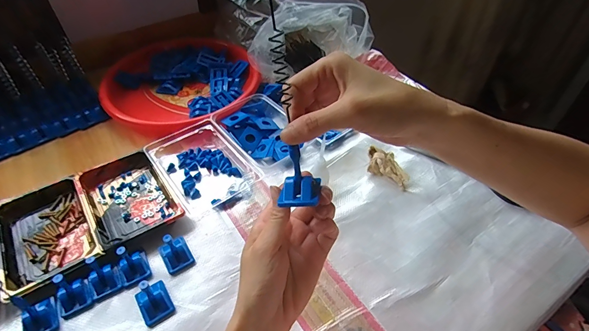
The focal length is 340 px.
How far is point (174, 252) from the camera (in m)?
0.404
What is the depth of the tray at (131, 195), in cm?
49.3
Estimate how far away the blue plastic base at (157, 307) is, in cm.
37.9
